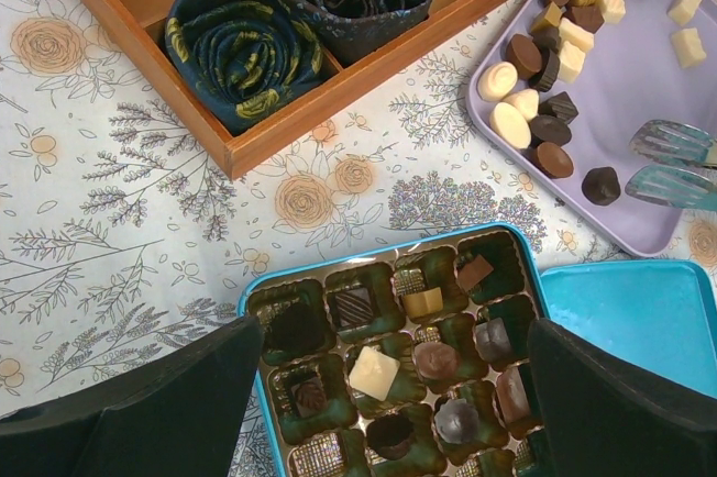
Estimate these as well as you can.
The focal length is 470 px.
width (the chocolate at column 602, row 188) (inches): 1.2
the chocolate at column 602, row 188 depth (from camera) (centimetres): 38.5
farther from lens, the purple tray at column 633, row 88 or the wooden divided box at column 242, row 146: purple tray
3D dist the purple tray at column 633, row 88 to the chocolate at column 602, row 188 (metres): 0.126
